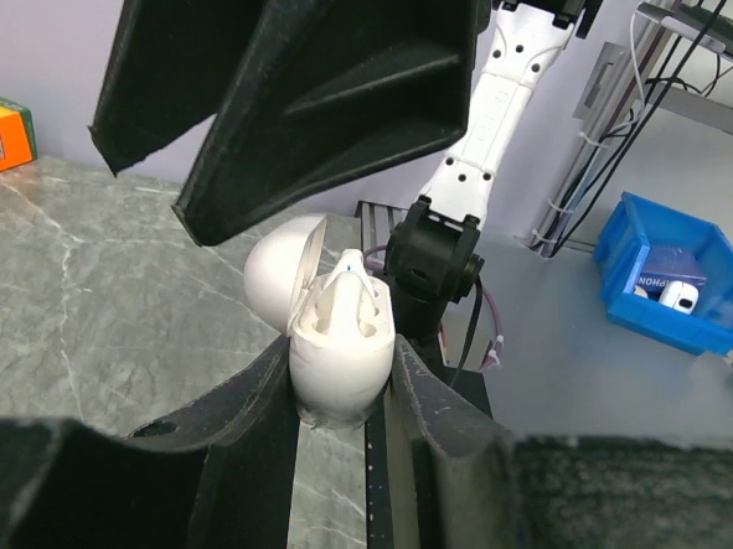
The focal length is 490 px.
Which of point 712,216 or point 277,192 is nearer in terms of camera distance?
point 277,192

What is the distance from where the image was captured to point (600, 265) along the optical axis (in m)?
0.770

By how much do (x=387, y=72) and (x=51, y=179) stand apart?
25.63 inches

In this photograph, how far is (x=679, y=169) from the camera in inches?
29.67

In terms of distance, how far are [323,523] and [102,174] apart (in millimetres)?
554

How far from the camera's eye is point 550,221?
751mm

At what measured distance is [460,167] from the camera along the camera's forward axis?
43.1 centimetres

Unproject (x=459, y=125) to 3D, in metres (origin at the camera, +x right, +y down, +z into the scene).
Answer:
(0.026, -0.041, 0.134)

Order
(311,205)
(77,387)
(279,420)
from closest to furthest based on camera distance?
(279,420) → (77,387) → (311,205)

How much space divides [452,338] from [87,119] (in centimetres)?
58.2

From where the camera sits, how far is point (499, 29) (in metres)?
0.419

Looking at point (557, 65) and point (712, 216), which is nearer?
point (557, 65)

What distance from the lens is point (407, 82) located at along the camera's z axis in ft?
0.396

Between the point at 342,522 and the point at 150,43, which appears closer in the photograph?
the point at 150,43

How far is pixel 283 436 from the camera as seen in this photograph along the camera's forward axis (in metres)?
0.103

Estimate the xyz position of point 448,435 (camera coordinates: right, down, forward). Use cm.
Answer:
(1.2, 2.4, 7.3)

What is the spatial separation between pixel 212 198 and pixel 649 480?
0.326 ft

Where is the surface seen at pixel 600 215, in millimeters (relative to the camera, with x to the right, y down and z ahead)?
(386, -98, 797)

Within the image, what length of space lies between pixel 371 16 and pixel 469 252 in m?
0.333

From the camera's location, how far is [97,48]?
627mm

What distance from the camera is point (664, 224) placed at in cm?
75.9

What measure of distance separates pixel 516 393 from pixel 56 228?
533mm

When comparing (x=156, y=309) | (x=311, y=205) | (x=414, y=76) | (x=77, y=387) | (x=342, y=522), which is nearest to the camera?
(x=414, y=76)
